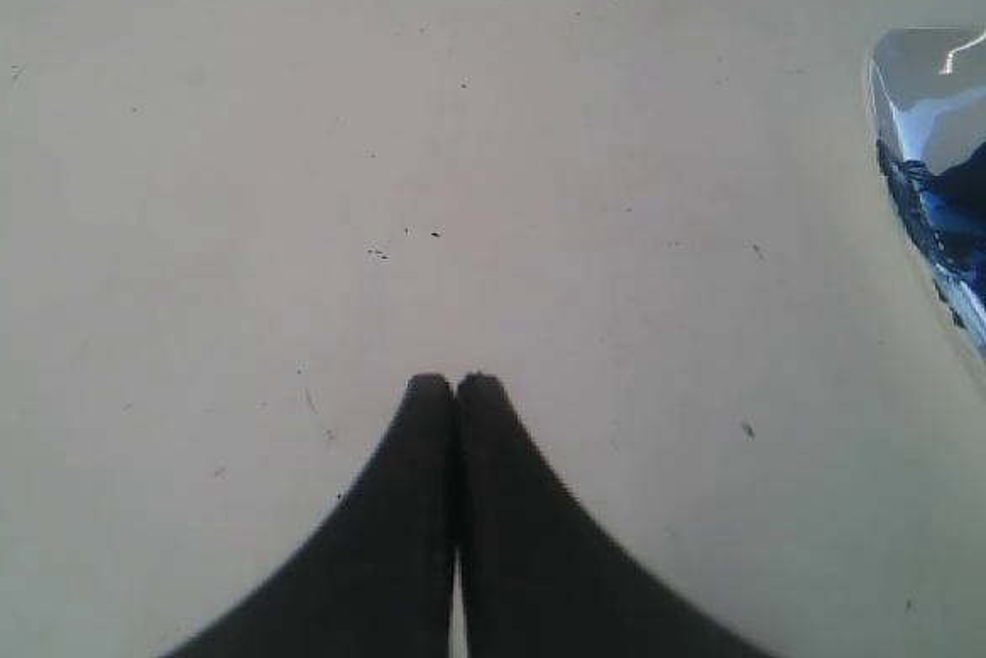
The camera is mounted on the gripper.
You point straight at the dish at (919, 75) after moving 19 centimeters to the right and 1 centimeter up.
The gripper's remaining advance to be level with the dish at (919, 75) is 24 centimeters.
